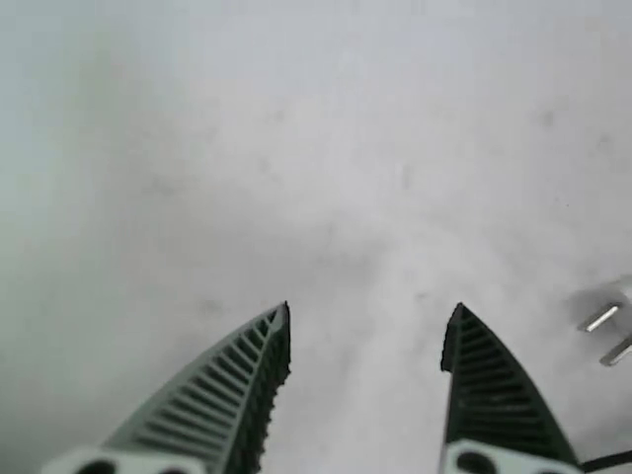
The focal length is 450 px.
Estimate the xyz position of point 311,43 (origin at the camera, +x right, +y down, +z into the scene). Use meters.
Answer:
(0.002, -0.063, 0.152)

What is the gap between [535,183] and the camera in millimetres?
145

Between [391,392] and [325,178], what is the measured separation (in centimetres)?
7.2

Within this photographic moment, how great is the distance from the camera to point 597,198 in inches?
5.67

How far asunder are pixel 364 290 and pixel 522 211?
2.23 inches

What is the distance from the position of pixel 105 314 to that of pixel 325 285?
0.07m

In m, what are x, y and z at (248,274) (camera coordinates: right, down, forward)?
(-0.019, 0.014, 0.148)

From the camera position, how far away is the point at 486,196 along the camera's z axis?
5.74 inches

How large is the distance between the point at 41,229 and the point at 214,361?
0.295 feet

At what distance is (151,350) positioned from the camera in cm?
14.8

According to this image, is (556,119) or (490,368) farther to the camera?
(556,119)

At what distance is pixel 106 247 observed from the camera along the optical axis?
0.496 ft

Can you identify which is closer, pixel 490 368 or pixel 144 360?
pixel 490 368

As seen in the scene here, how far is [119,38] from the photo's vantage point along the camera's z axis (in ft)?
0.51

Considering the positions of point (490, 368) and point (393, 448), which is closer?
point (490, 368)

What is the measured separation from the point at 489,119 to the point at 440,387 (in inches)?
3.44

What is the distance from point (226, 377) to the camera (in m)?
0.10

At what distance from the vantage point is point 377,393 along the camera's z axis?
143 millimetres

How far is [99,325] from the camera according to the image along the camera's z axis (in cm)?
14.9

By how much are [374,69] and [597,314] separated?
0.11 m

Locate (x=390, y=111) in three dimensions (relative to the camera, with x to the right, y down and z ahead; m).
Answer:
(0.028, -0.040, 0.149)
